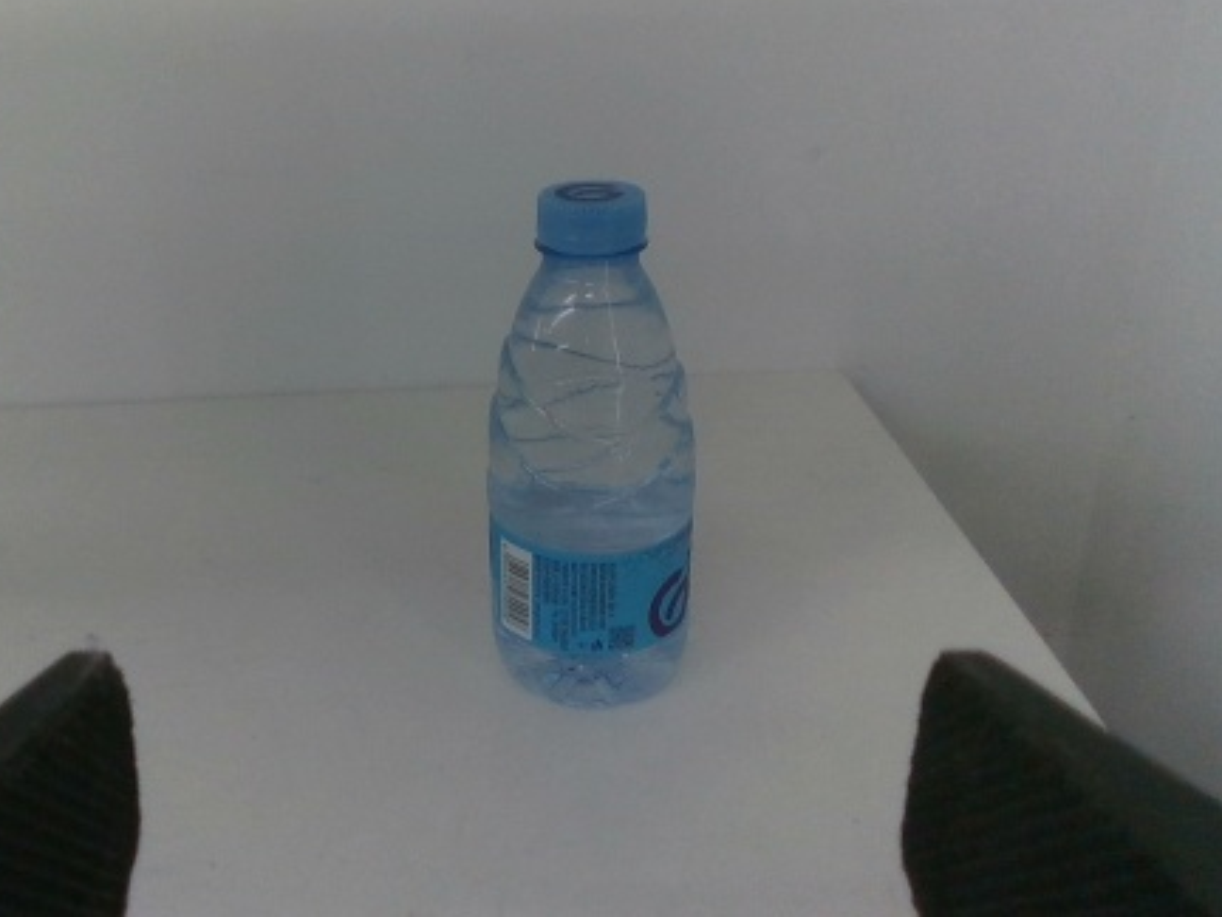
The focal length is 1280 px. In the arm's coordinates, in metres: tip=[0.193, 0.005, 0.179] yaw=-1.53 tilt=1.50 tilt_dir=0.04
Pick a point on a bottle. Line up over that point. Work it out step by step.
Bottle: pixel (589, 425)
Going straight down, the gripper lands: below the picture
Error right in the picture ≈ 0.033 m
Error up in the picture ≈ 0.254 m
Picture right, in the arm's axes = (cos(yaw), sin(yaw)) = (cos(-1.53), sin(-1.53)) = (0.041, -0.999)
Picture up, in the arm's axes = (-sin(yaw), cos(yaw)) = (0.999, 0.041)
Move = error right · picture right + error up · picture up = 0.033 · (0.041, -0.999) + 0.254 · (0.999, 0.041) = (0.255, -0.023) m
Goal = tip + move = (0.193, 0.005) + (0.255, -0.023) = (0.448, -0.018) m
Distance to move = √(0.255² + (-0.023)²) = 0.256 m
Lined up before moving (within 0.02 m)? 0.256 ≥ 0.02, so no
